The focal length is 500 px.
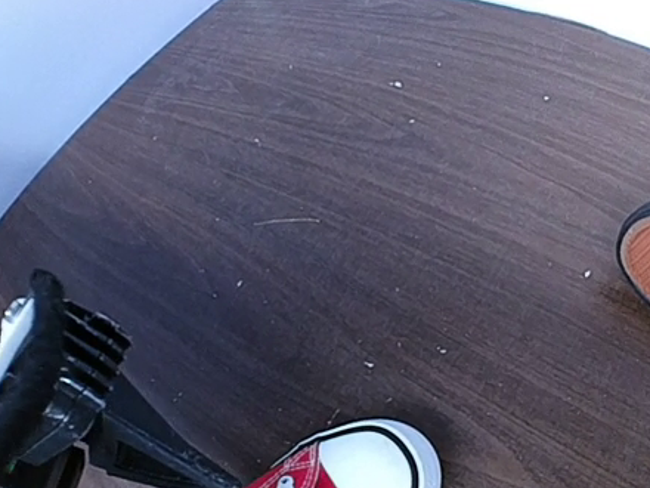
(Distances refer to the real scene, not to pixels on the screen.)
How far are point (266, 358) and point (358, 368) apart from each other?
65mm

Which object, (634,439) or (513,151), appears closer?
(634,439)

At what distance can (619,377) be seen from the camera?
0.26 meters

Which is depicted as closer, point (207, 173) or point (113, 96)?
point (207, 173)

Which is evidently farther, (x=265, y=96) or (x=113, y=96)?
(x=113, y=96)

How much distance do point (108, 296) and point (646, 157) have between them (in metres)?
0.46

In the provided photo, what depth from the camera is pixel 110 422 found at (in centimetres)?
17.5

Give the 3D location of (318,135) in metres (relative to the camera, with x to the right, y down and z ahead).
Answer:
(-0.007, -0.097, 0.443)

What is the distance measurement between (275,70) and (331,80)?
7.5 cm

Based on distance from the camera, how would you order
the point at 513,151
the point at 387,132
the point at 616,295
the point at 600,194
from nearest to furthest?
the point at 616,295 → the point at 600,194 → the point at 513,151 → the point at 387,132

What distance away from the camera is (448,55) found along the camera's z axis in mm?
464

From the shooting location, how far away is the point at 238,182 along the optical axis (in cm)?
43.7

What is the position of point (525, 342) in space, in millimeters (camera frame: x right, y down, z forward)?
(125, 61, 293)

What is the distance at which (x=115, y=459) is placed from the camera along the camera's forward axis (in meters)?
0.20

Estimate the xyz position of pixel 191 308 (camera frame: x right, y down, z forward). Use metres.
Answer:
(-0.103, 0.048, 0.376)

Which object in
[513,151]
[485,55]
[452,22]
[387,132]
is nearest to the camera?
[513,151]

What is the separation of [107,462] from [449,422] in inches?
7.58

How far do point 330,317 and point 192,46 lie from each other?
0.45m

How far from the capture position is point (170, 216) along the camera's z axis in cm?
43.7

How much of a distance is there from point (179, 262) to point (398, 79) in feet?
0.86

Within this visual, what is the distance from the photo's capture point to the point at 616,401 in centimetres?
25.5

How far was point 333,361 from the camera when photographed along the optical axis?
0.32m

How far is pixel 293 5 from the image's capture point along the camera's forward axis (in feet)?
1.97
